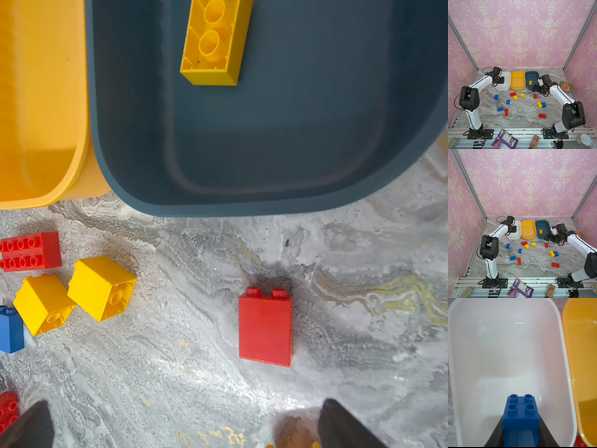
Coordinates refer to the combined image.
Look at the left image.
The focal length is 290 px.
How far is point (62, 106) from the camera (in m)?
0.260
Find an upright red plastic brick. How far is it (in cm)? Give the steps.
Pixel: (264, 330)
Edges: (264, 362), (265, 294)
Size in the image = √((265 − 264)² + (362 − 294)²) = 68 px
Real size ≈ 4.0 cm
Depth = focal length × real size / size in the image = 290 × 4.0 / 68 = 17.1 cm
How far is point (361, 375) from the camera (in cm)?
17.1
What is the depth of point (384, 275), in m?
0.162
